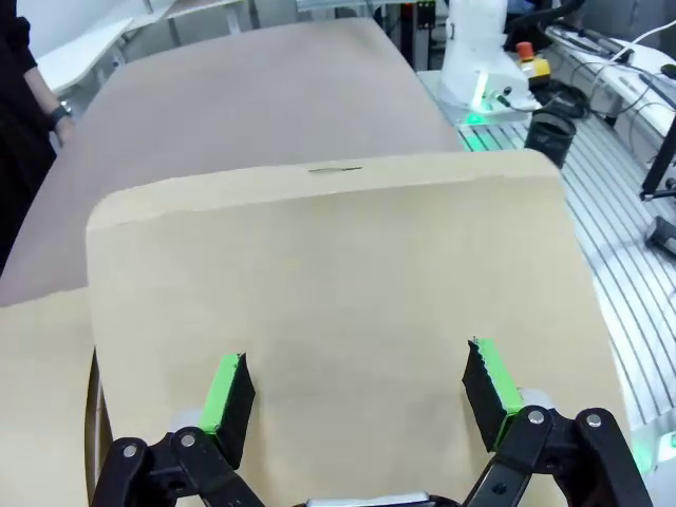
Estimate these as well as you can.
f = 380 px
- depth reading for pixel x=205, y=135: 19 in
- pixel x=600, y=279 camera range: 18 in
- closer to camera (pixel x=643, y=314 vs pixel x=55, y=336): Pixel x=55, y=336
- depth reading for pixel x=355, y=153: 17 in
